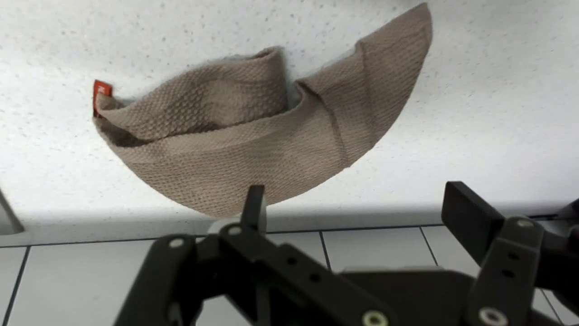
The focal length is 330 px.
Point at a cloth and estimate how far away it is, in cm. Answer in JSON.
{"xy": [217, 168], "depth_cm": 33.1}
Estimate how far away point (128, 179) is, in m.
0.360
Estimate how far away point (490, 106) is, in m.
0.357
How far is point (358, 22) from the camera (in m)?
0.258
